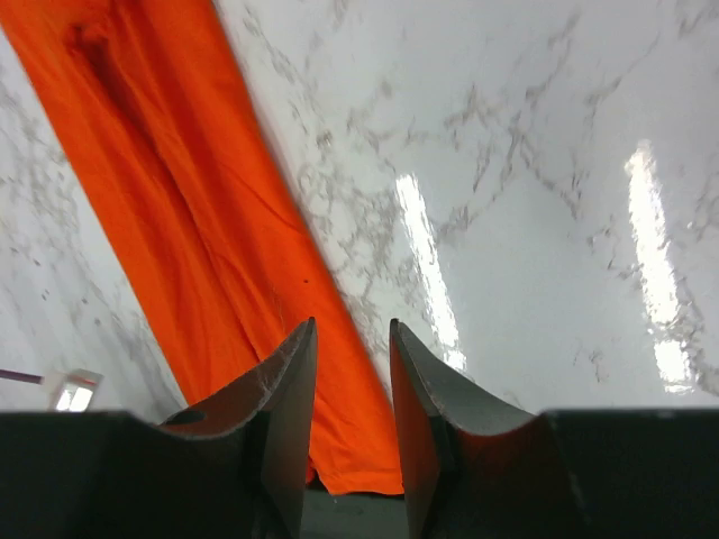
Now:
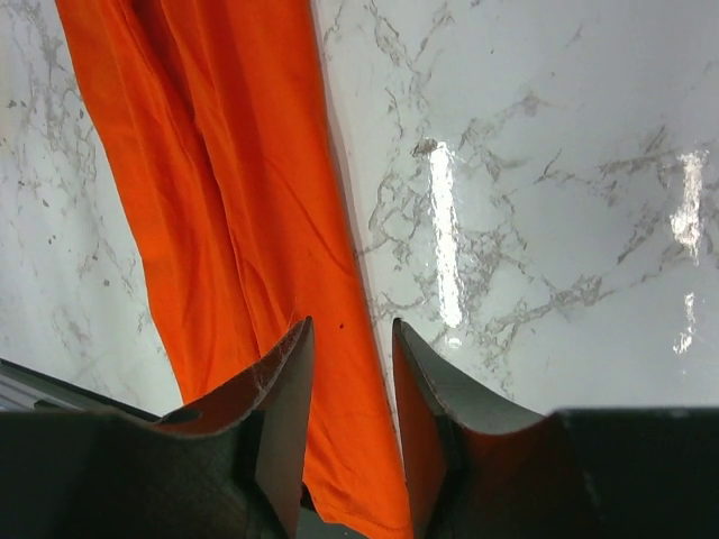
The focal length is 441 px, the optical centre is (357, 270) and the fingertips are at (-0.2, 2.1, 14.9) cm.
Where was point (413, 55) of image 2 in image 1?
[302, 73]
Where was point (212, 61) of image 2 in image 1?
[161, 94]
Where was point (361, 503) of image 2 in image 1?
[365, 456]
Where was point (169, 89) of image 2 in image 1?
[130, 129]
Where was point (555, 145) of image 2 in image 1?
[410, 114]
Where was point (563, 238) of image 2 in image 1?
[433, 182]
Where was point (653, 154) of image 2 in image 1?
[473, 105]
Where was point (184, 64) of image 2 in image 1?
[140, 103]
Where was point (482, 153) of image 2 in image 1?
[364, 133]
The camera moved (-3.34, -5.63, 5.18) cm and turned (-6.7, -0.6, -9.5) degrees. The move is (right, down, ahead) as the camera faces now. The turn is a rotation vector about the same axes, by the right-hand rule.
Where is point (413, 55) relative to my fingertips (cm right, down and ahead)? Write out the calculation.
Same point in image 1: (302, 73)
Lens distortion: small
Without the rotation = (302, 73) rotated by (6.7, 0.6, 9.5) degrees = (343, 1)
Shift in x = 343 - 413 = -70 px
Pixels from centre = 343 - 357 = -14 px
Depth = (focal length × move right - pixels from centre × move ahead) / shift = (441 × (-3.34) - (-14) × 5.18) / (-70) = (-1472.94 - (-72.52)) / (-70) = -1400.42 / (-70) = 20.0 cm
Right of the camera ≈ 2.6 cm
Down from the camera ≈ -9.9 cm
Offset = (right, down, depth) - fingertips = (2.6, -9.9, 20.0) - (-0.2, 2.1, 14.9) = (2.8, -12.0, 5.1) cm
Between the fingers? no
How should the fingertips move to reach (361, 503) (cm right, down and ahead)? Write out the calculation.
Same point in image 1: (365, 456)
Lens distortion: small
Without the rotation = (365, 456) rotated by (6.7, 0.6, 9.5) degrees = (344, 397)
Shift in y = 397 - 503 = -106 px
Pixels from centre = 397 - 270 = 127 px
Depth = (focal length × move down - pixels from centre × move ahead) / shift = (441 × (-5.63) - 127 × 5.18) / (-106) = (-2482.83 - 657.86) / (-106) = -3140.69 / (-106) = 29.6 cm
Right of the camera ≈ 0.3 cm
Down from the camera ≈ 15.8 cm
Offset = (right, down, depth) - fingertips = (0.3, 15.8, 29.6) - (-0.2, 2.1, 14.9) = (0.5, 13.7, 14.7) cm
Between the fingers? no
